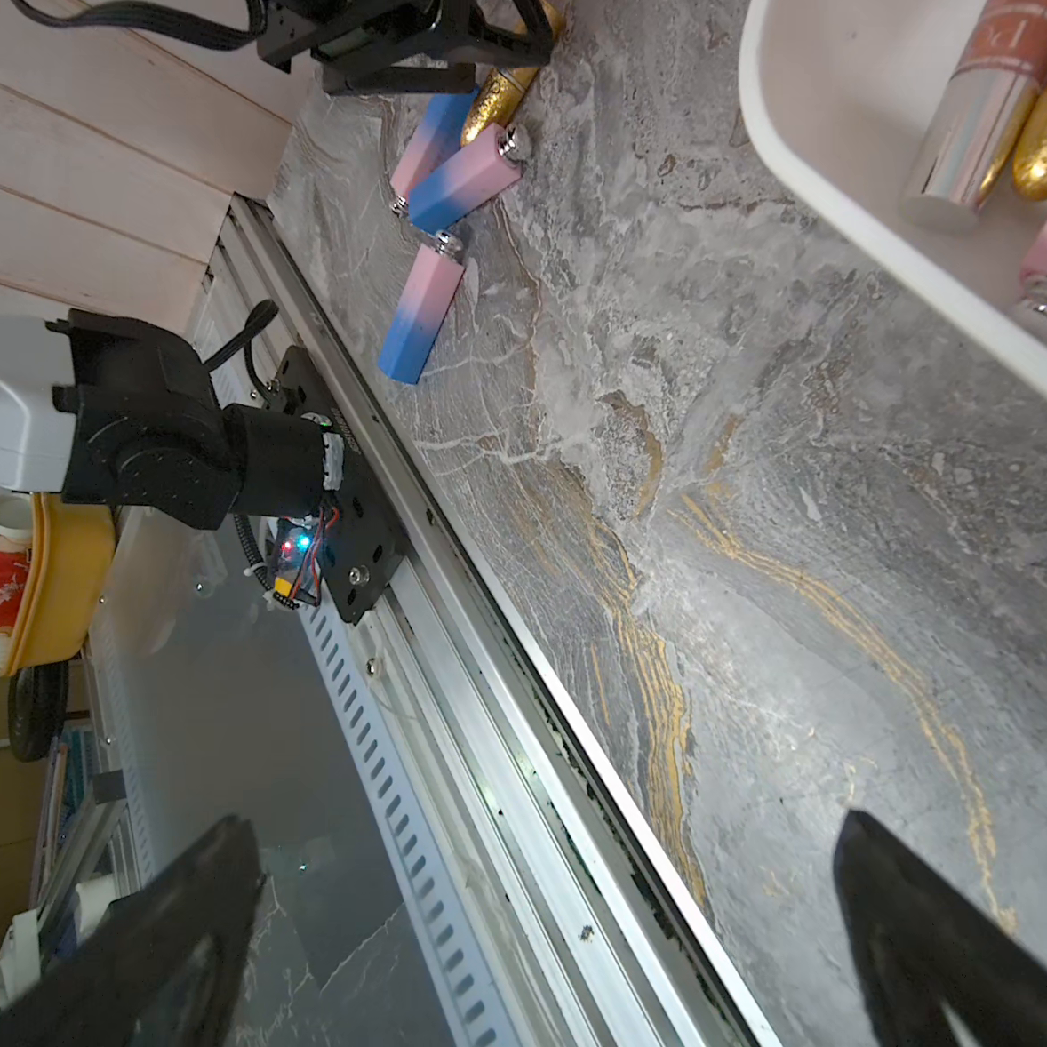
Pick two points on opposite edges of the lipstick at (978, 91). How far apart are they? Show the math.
True size ≈ 2.2 cm
Edges: (951, 78), (1027, 115)
Size in pixels = √((1027 - 951)² + (115 - 78)²) = 85 px
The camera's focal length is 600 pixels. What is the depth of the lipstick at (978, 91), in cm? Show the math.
Distance from the camera = focal length × true size / size in pixels = 600 × 2.2 / 85 = 15.5 cm
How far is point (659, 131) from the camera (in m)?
0.253
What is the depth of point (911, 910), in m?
0.076
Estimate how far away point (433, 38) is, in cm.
23.8
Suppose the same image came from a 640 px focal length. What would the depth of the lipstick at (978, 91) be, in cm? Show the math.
Distance from the camera = focal length × true size / size in pixels = 640 × 2.2 / 85 = 16.6 cm
